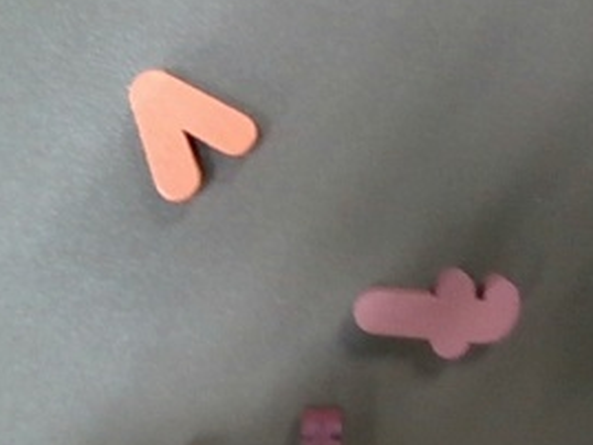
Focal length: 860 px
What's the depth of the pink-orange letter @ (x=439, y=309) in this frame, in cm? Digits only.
17.2

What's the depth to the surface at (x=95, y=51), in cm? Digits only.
17.5

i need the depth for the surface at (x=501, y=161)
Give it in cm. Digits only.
17.8

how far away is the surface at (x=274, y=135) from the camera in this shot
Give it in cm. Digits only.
17.6

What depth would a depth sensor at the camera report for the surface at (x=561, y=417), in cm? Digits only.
18.1

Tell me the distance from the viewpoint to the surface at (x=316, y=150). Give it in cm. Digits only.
17.7

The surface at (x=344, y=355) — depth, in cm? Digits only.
17.9

